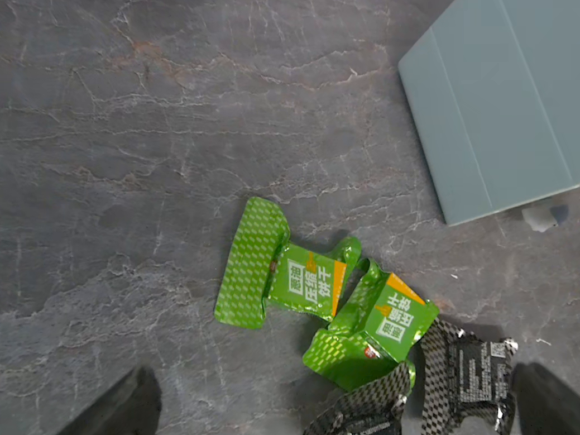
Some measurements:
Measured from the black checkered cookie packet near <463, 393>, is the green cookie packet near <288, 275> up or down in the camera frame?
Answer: up
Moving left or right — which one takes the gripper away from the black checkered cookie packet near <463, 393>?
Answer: left
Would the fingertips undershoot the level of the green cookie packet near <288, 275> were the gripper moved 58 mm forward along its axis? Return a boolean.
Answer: true
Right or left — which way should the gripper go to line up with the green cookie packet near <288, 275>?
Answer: left
